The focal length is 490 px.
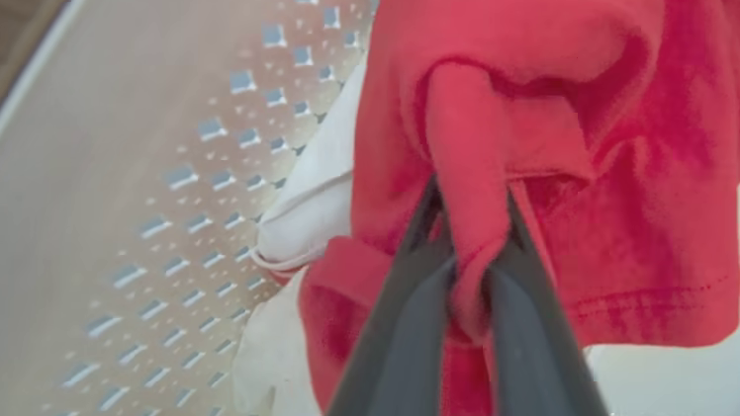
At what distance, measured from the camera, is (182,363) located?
0.149 m

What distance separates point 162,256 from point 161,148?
1.23 inches

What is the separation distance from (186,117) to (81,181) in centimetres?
2.2

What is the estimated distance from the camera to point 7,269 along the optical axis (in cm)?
8.5

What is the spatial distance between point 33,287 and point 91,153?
2.6 cm

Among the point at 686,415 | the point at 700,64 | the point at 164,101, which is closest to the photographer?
the point at 164,101

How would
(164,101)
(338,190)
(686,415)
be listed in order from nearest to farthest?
(164,101), (338,190), (686,415)

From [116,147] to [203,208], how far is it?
35mm

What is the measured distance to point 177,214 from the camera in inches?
4.56

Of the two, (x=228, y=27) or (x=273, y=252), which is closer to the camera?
(x=228, y=27)

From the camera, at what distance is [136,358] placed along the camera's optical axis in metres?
0.131

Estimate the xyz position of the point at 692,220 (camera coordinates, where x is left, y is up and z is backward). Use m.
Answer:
(-0.090, -0.004, -0.123)

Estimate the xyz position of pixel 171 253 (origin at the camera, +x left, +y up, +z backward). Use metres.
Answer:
(0.045, -0.010, -0.122)

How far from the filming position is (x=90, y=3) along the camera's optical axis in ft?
0.228

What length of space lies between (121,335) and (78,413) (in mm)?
18

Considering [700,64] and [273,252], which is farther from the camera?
[273,252]

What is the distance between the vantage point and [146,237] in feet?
0.365

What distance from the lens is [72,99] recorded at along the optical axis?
0.252ft

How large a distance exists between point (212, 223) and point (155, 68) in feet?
0.170

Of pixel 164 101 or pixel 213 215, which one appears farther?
pixel 213 215

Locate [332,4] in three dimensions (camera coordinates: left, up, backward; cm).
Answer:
(0.9, 5.0, -11.5)

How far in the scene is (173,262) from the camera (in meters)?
0.125

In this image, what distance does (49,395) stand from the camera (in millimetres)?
109
